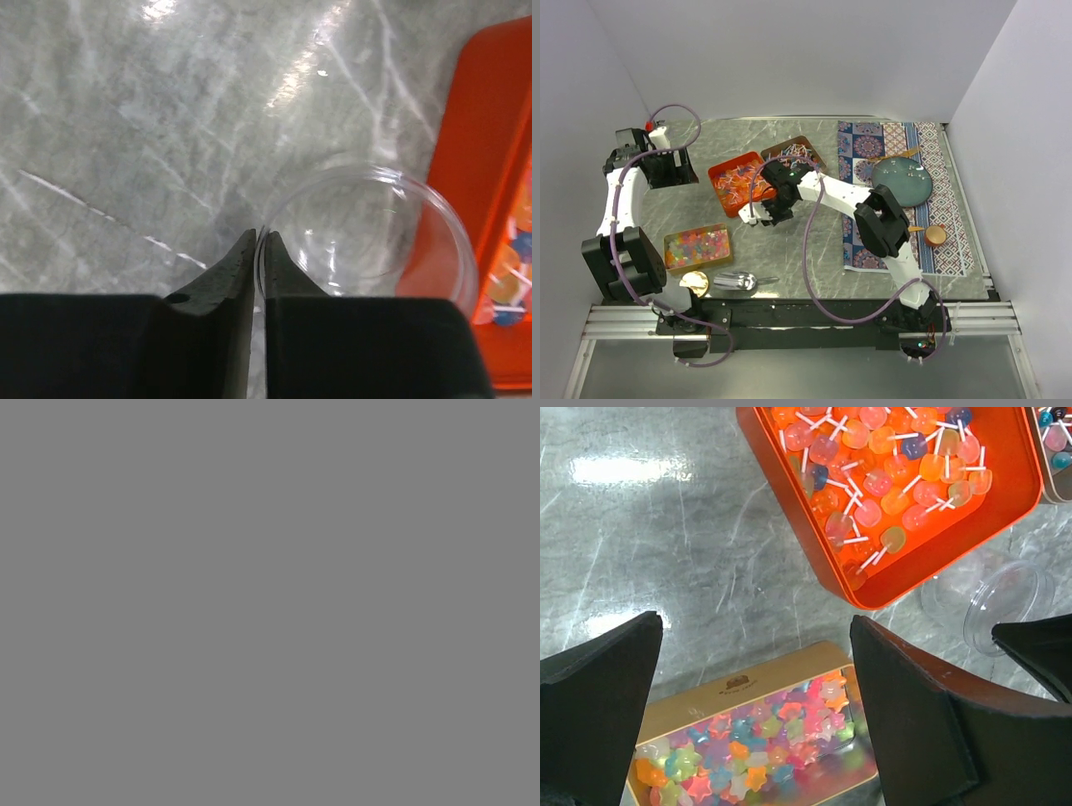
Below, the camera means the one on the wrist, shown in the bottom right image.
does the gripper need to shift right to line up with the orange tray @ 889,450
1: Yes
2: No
1

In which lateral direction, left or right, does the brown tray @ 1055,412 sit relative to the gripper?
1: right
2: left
1

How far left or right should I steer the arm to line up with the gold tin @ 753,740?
0.9cm to the left

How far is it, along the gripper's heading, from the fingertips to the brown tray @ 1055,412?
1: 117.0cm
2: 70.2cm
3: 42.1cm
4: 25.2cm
4

